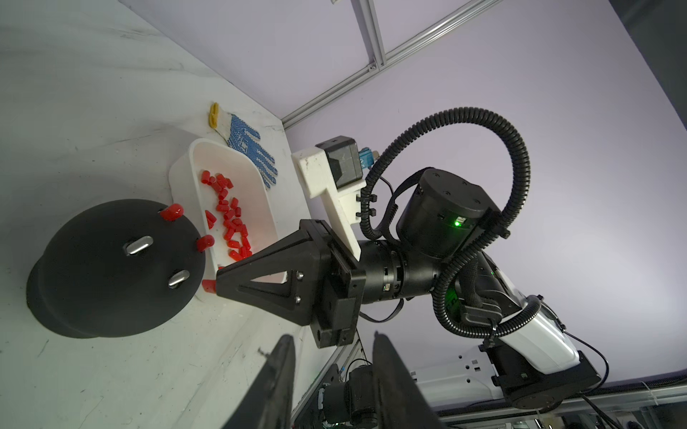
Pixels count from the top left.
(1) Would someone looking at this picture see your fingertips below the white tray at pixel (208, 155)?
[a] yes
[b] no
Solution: [a]
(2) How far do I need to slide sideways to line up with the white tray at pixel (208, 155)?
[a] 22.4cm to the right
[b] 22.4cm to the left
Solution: [b]
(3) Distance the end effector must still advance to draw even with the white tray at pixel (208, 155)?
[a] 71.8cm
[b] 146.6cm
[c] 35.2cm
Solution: [c]
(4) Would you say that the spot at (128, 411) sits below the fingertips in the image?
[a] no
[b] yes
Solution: [b]
